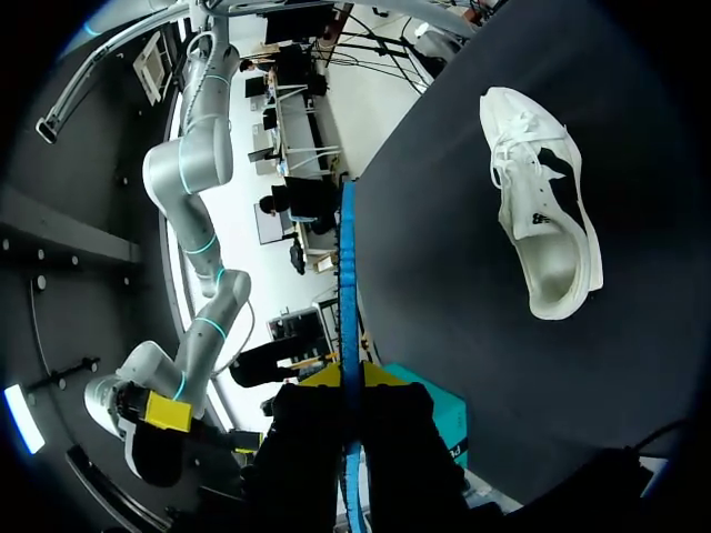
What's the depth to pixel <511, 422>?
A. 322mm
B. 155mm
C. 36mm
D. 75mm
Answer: A
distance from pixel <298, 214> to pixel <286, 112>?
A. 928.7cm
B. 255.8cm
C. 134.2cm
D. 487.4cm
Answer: B
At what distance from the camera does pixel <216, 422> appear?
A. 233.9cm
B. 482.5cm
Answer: A
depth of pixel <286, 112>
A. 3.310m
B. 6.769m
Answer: A
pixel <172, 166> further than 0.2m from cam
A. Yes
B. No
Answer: A
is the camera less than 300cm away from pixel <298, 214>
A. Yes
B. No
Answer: A
